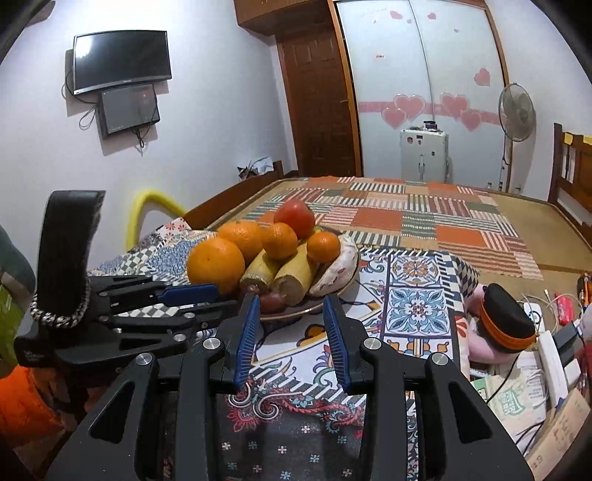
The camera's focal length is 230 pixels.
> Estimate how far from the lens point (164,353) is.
0.10 metres
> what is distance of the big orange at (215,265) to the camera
0.22 metres
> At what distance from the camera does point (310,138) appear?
2.63 metres
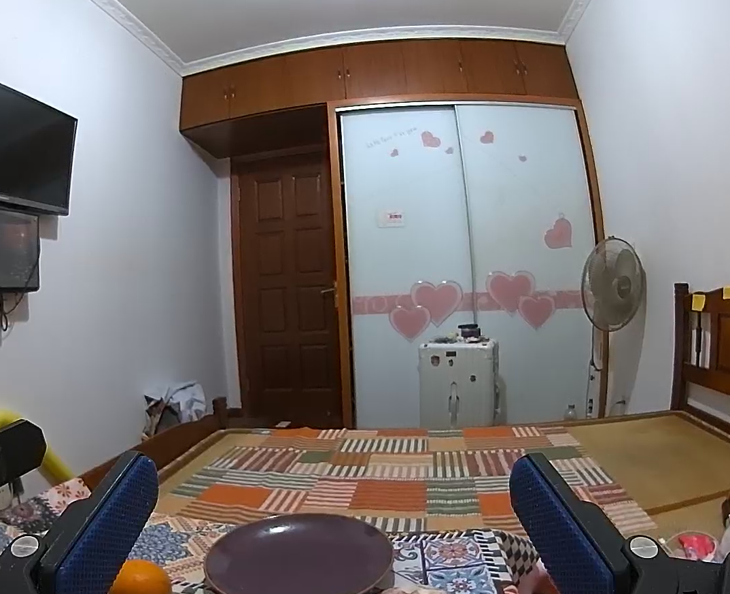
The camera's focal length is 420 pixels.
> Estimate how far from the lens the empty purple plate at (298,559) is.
0.38 metres
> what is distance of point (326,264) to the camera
2.97 metres
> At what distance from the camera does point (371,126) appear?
2.39 metres
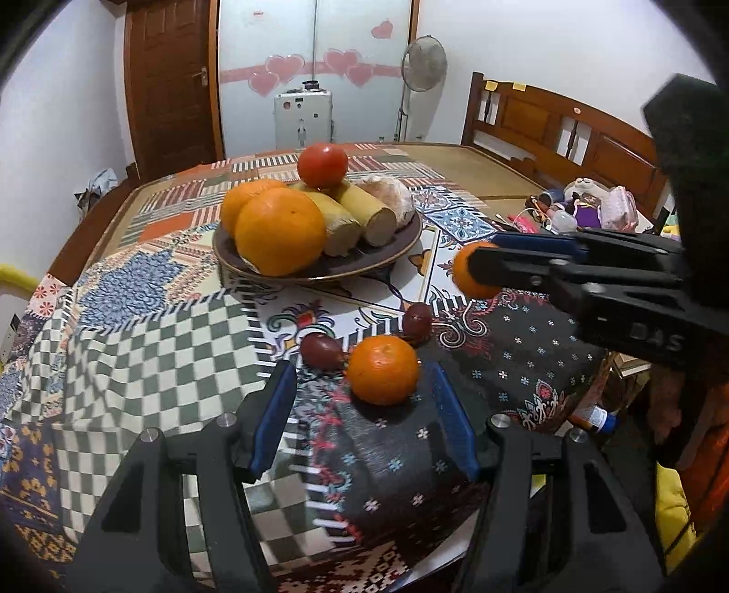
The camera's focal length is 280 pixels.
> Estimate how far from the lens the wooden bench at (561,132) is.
0.95 metres
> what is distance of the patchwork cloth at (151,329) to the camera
0.17 metres
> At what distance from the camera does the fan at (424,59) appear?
1.30 metres
